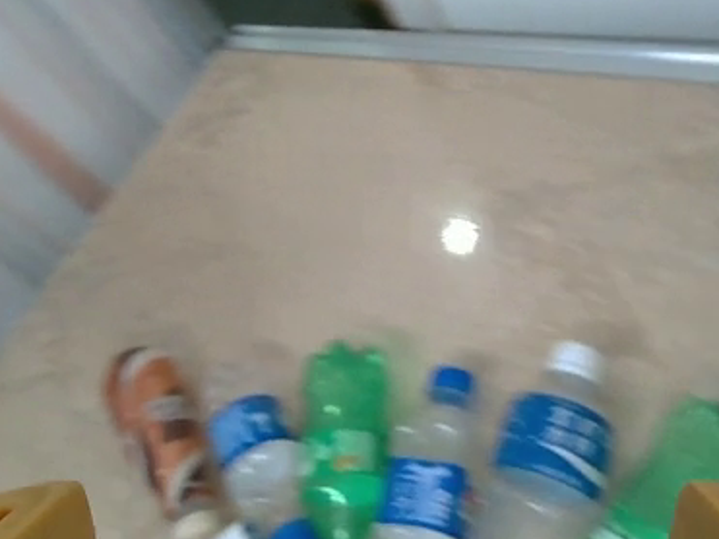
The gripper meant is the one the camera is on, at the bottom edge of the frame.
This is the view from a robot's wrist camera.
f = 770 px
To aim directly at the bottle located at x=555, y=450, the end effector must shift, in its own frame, down.
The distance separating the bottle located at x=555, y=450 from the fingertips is 0.352m.
